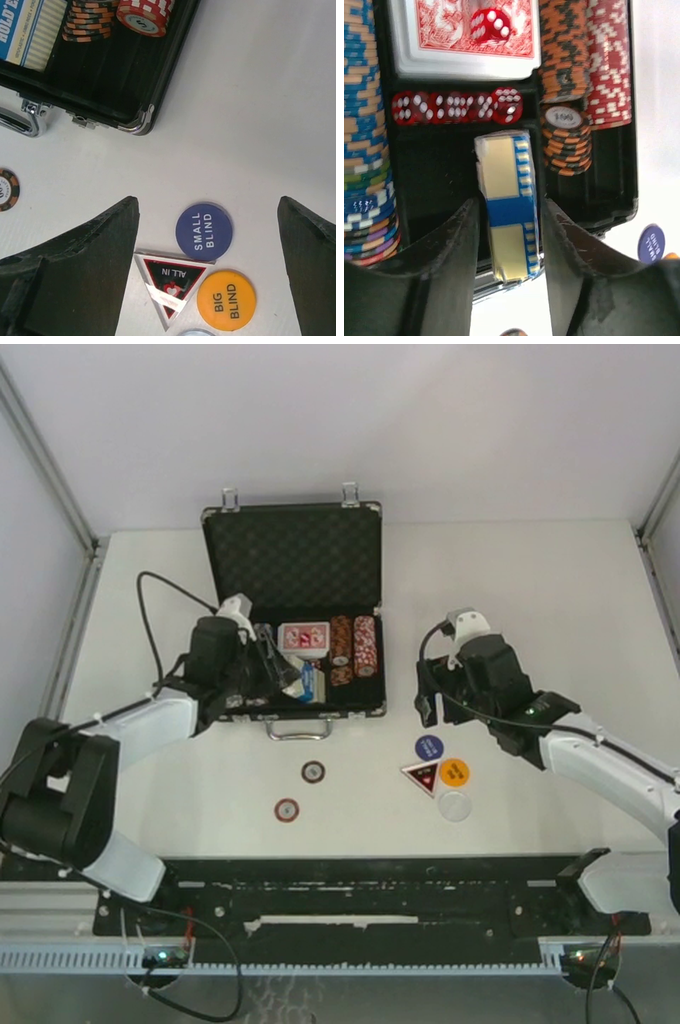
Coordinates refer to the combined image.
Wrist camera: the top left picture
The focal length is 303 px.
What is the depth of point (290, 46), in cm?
24.9
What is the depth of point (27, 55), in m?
0.25
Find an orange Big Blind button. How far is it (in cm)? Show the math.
Location: (226, 299)
Edge pixels: (196, 300), (255, 300)
Apparent size = 255 - 196 = 59 px
Actual size ≈ 4.9 cm
Depth = focal length * actual size / apparent size = 303 * 4.9 / 59 = 25.2 cm
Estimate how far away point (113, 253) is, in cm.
10.8
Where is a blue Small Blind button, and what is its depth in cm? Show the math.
Location: (204, 231)
Edge pixels: (204, 202), (204, 260)
Apparent size = 260 - 202 = 58 px
Actual size ≈ 4.8 cm
Depth = focal length * actual size / apparent size = 303 * 4.8 / 58 = 25.1 cm
